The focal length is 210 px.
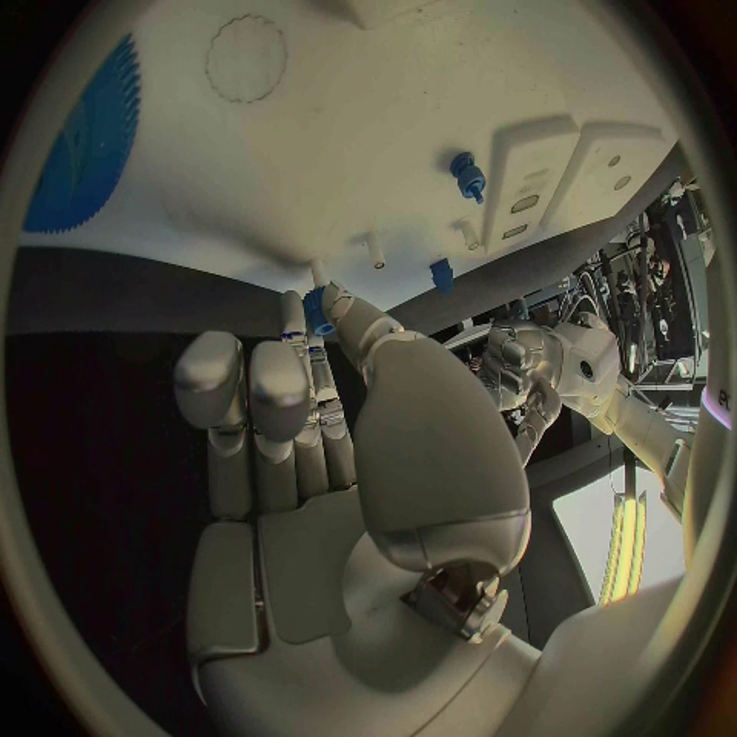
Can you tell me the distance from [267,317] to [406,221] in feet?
0.458

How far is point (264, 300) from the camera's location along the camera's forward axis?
15.4 cm

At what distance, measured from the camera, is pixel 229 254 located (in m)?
0.091

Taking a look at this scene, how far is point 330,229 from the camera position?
0.107m

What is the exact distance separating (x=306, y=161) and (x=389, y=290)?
160mm

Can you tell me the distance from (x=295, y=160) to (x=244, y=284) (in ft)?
0.276

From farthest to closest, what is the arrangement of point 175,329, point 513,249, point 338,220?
1. point 513,249
2. point 175,329
3. point 338,220

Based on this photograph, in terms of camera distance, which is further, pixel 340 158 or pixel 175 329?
pixel 175 329

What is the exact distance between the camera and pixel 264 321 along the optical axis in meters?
0.192

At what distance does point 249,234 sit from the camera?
8.6 centimetres

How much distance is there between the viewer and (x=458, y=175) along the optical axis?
0.265ft

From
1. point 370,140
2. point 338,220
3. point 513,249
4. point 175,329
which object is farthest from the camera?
point 513,249

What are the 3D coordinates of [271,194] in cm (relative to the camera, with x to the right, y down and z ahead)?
(-3.9, -6.0, 7.2)

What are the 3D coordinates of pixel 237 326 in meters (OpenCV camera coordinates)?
(-0.119, -0.032, 0.176)

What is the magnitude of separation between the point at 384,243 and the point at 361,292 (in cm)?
6.8

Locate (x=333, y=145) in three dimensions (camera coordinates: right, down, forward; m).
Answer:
(-0.011, -0.069, 0.062)

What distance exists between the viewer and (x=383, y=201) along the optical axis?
98 mm

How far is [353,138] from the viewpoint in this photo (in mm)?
61

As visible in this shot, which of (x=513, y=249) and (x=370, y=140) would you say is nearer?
(x=370, y=140)

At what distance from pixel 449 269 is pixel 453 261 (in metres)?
0.022

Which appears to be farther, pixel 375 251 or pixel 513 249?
pixel 513 249

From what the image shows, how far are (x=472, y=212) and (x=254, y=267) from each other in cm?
15.0

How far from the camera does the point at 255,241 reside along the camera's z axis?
0.305 feet
